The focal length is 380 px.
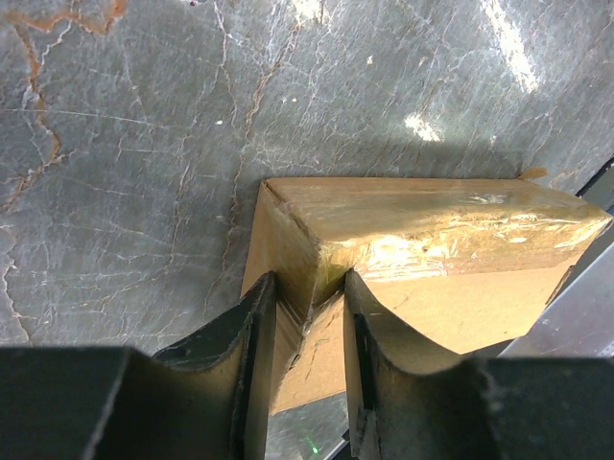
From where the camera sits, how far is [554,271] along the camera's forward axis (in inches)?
8.21

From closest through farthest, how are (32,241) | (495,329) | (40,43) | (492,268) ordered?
1. (40,43)
2. (32,241)
3. (492,268)
4. (495,329)

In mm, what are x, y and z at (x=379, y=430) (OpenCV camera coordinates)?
(11, 34, 63)

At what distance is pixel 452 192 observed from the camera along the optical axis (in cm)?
17.9

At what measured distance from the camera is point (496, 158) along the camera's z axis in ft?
0.701

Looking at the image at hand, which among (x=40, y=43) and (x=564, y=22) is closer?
(x=40, y=43)

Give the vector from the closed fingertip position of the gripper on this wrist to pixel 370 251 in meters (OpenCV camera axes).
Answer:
(0.022, -0.012, -0.019)

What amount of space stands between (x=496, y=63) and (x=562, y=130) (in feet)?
0.287

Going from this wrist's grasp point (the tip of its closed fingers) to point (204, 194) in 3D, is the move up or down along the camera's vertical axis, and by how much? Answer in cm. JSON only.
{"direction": "up", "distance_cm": 3.3}

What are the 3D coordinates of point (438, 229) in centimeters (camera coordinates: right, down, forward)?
(4.8, -0.1, 14.4)

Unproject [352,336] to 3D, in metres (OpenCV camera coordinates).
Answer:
(0.010, 0.025, 0.090)

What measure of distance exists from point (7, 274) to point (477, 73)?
0.679 feet

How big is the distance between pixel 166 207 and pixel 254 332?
7.2 centimetres

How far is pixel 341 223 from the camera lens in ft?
0.424

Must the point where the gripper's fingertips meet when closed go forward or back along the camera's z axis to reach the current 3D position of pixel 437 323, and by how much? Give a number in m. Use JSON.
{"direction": "forward", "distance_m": 0.042}

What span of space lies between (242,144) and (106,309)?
0.088m

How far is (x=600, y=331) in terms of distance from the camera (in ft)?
1.712

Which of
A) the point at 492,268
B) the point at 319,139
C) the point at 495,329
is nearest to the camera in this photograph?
the point at 319,139

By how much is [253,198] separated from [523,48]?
146 millimetres

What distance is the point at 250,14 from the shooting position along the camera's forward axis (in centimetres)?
11.8

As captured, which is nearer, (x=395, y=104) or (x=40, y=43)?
(x=40, y=43)

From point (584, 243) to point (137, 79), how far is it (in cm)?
22.7

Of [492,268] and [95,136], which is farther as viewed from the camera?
[492,268]

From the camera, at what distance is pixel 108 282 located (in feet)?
0.485

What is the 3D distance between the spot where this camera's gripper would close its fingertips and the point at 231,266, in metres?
0.042

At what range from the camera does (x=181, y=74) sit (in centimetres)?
11.9

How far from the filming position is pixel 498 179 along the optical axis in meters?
0.223
